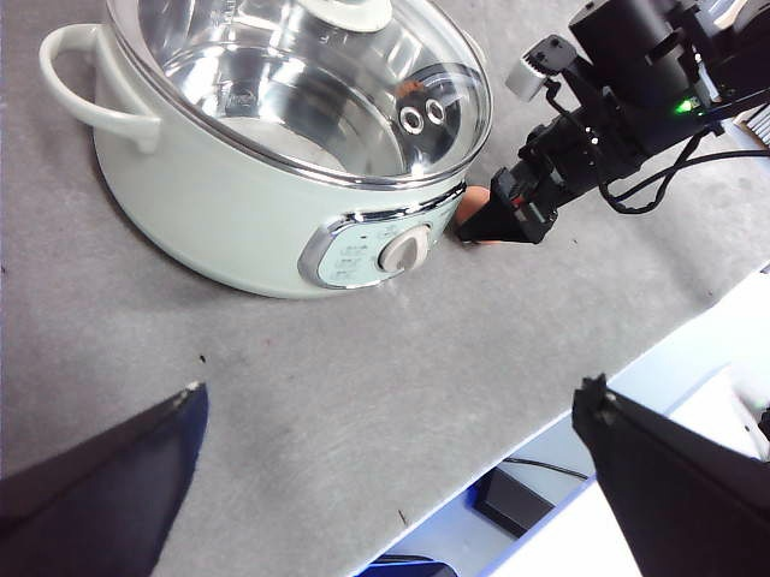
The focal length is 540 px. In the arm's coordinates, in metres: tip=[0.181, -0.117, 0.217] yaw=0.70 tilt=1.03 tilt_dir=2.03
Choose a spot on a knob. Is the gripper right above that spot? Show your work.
Knob: pixel (404, 253)
Where the gripper would land: (245, 557)
Gap right in the image ~ 0.058 m
Gap up in the image ~ 0.163 m
Image right, in the arm's axes = (cos(yaw), sin(yaw)) = (cos(0.70), sin(0.70)) = (0.765, 0.644)
Image up, in the arm's axes = (-sin(yaw), cos(yaw)) = (-0.644, 0.765)
Move = gap right * image right + gap up * image up = 0.058 * (0.765, 0.644) + 0.163 * (-0.644, 0.765) = (-0.061, 0.162) m
Goal = tip + move = (0.181, -0.117) + (-0.061, 0.162) = (0.120, 0.045) m
Distance to move = sqrt((-0.061)**2 + 0.162**2) = 0.173 m
Lined up (within 0.02 m)? 0.173 >= 0.02, so no
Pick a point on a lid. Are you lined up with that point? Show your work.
Lid: pixel (383, 107)
Where the gripper would land: (245, 557)
Gap right in the image ~ 0.045 m
Gap up in the image ~ 0.318 m
Image right, in the arm's axes = (cos(yaw), sin(yaw)) = (cos(0.70), sin(0.70)) = (0.765, 0.644)
Image up, in the arm's axes = (-sin(yaw), cos(yaw)) = (-0.644, 0.765)
Move = gap right * image right + gap up * image up = 0.045 * (0.765, 0.644) + 0.318 * (-0.644, 0.765) = (-0.170, 0.272) m
Goal = tip + move = (0.181, -0.117) + (-0.170, 0.272) = (0.011, 0.155) m
Distance to move = sqrt((-0.170)**2 + 0.272**2) = 0.321 m
Lined up (within 0.02 m)? 0.321 >= 0.02, so no
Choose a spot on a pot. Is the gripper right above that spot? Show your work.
Pot: pixel (311, 105)
Where the gripper would land: (245, 557)
Gap right in the image ~ -0.006 m (measured in the arm's xy plane; from this camera angle, the point appears right of the landing spot)
Gap up in the image ~ 0.332 m
Image right, in the arm's axes = (cos(yaw), sin(yaw)) = (cos(0.70), sin(0.70)) = (0.765, 0.644)
Image up, in the arm's axes = (-sin(yaw), cos(yaw)) = (-0.644, 0.765)
Move = gap right * image right + gap up * image up = -0.006 * (0.765, 0.644) + 0.332 * (-0.644, 0.765) = (-0.218, 0.250) m
Goal = tip + move = (0.181, -0.117) + (-0.218, 0.250) = (-0.037, 0.133) m
Distance to move = sqrt((-0.218)**2 + 0.250**2) = 0.332 m
Lined up (within 0.02 m)? 0.332 >= 0.02, so no
